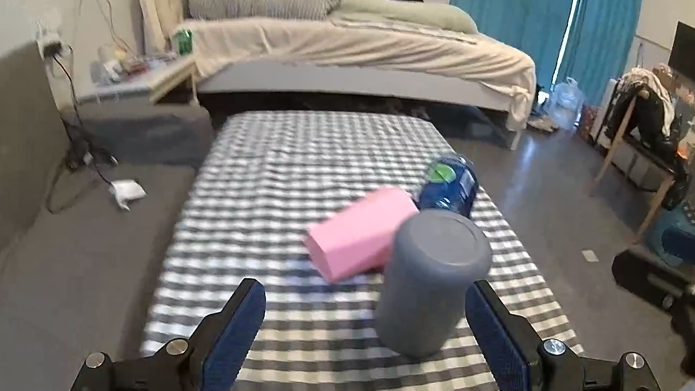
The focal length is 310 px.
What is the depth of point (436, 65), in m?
1.449
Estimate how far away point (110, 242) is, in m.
0.502
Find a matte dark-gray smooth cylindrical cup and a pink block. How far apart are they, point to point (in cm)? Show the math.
Matte dark-gray smooth cylindrical cup: pixel (439, 253), depth ≈ 18.5 cm
Pink block: pixel (354, 242), depth ≈ 25.9 cm
Difference in the image plane ≈ 5.4 cm
Depth difference = 25.9 - 18.5 = 7.4 cm
Straight-line distance = sqrt(difference in the image plane^2 + depth difference^2) = sqrt(5.4^2 + 7.4^2) = 9.2 cm
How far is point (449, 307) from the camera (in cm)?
18.9
